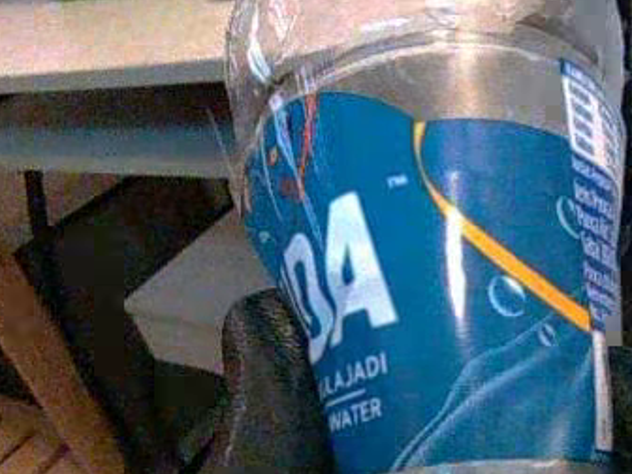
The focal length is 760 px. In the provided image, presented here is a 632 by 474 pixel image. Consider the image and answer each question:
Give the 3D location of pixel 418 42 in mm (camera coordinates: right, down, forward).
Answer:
(11, -21, 83)

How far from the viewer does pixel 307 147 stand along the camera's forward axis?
8.4 cm

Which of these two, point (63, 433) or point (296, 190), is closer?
point (296, 190)

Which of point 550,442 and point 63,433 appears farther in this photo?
point 63,433

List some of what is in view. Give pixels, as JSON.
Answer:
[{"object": "clear plastic water bottle", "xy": [433, 243]}]

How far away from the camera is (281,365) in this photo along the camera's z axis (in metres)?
0.080

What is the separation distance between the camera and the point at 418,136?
0.258 feet

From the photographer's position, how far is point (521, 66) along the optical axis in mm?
83

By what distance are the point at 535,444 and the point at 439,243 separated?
0.86 inches

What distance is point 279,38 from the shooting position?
9.2 centimetres

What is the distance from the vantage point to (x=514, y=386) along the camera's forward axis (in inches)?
2.82

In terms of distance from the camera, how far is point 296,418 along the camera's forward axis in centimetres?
7.2

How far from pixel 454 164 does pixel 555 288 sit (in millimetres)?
16

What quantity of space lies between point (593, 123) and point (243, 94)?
4.1 centimetres

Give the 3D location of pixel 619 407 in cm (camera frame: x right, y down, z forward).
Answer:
(3.2, 1.8, 7.6)

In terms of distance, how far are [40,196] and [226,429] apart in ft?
2.867

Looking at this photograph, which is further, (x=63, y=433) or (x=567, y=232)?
(x=63, y=433)

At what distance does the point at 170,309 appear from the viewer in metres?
0.912
